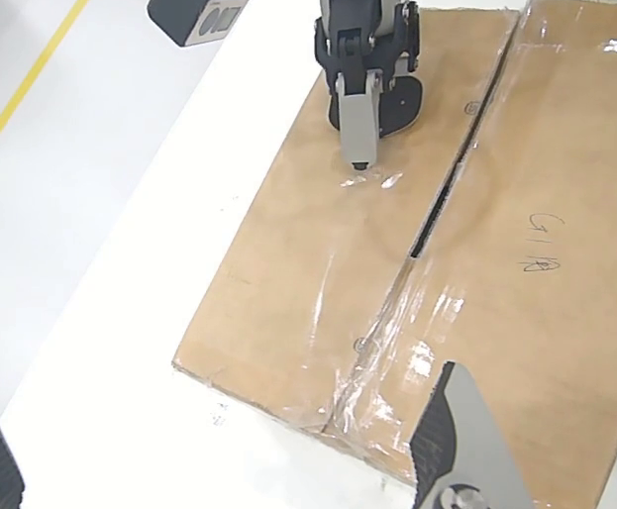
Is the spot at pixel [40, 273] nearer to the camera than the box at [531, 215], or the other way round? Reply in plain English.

Looks like the box at [531, 215].

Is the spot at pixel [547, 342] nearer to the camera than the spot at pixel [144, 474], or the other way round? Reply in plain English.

Looks like the spot at pixel [547, 342].

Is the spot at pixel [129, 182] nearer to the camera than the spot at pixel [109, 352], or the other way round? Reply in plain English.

Looks like the spot at pixel [109, 352].

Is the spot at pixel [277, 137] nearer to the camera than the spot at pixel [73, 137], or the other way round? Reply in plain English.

Looks like the spot at pixel [277, 137].

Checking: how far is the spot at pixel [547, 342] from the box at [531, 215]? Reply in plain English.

They're about 7.3 centimeters apart.

